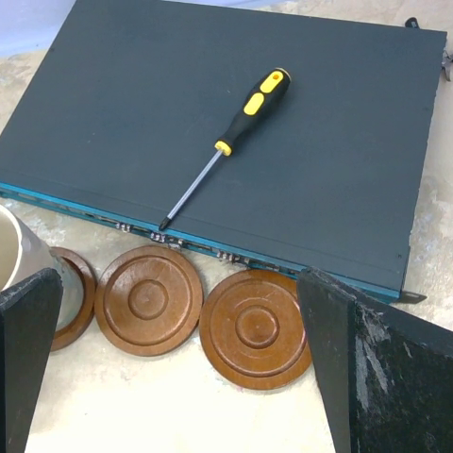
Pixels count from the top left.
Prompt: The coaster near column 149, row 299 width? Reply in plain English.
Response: It's about 10.6 cm across.

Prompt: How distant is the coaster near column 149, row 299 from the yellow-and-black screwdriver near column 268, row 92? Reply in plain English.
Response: About 23.3 cm apart.

